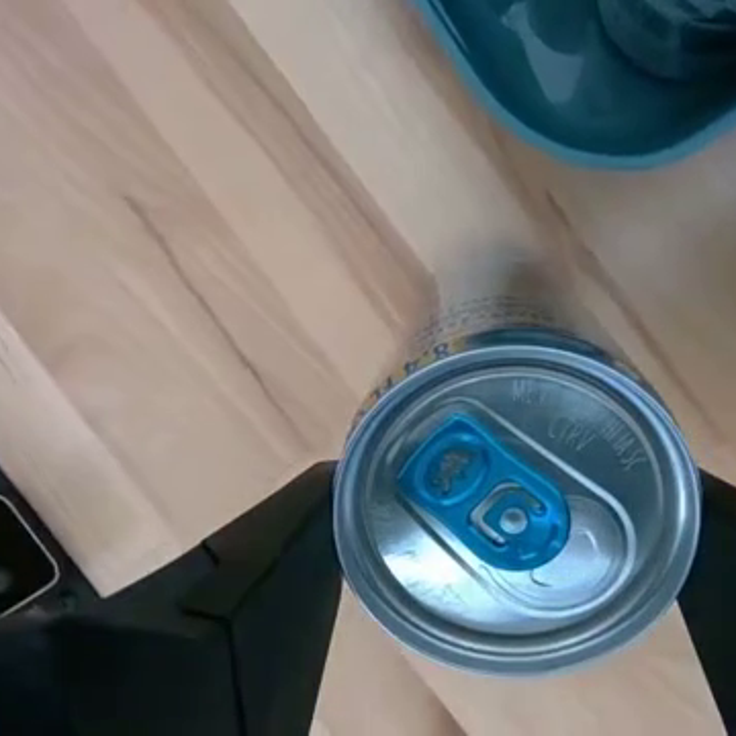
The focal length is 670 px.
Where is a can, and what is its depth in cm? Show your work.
Position in the image: (518, 473)
Edge pixels: (375, 393), (657, 619)
Size in the image = √((657 - 375)² + (619 - 393)²) = 361 px
Physical size ≈ 5.0 cm
Distance from the camera = focal length · physical size / size in the image = 670 · 5.0 / 361 = 9.3 cm
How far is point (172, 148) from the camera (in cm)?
23.1
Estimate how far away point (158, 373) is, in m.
0.246
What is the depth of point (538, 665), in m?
0.094
